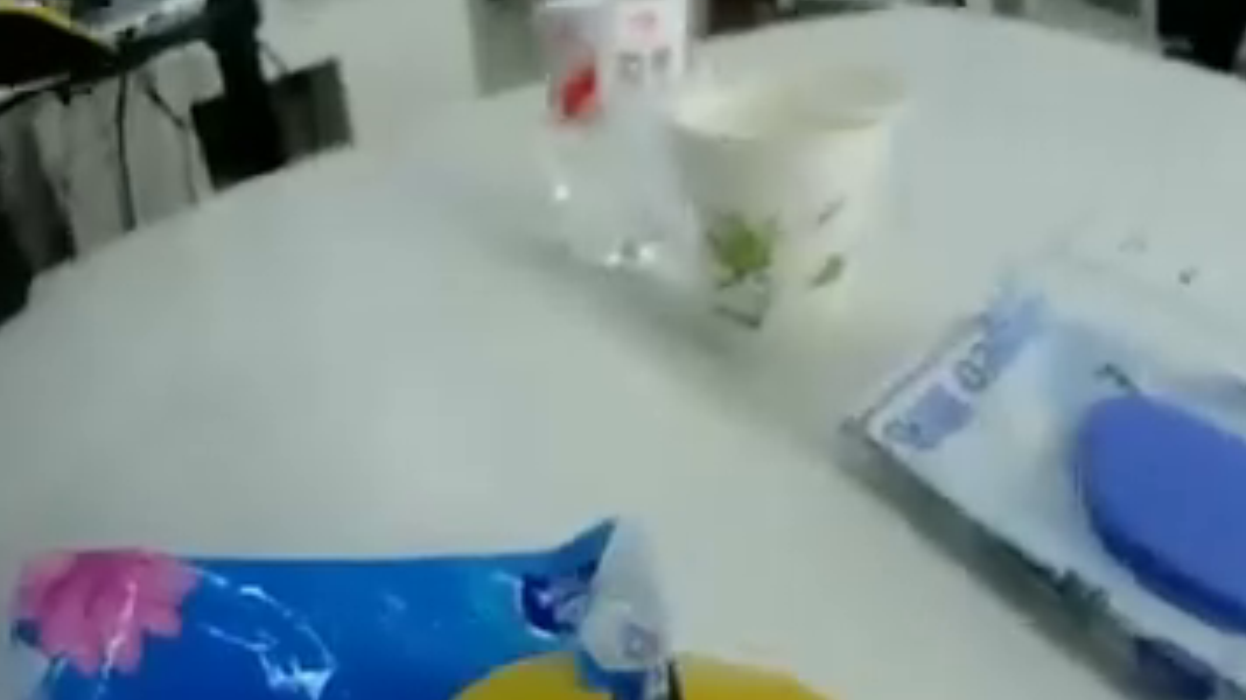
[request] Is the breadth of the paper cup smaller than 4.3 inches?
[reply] Yes
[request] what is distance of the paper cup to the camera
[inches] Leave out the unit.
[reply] 8.2
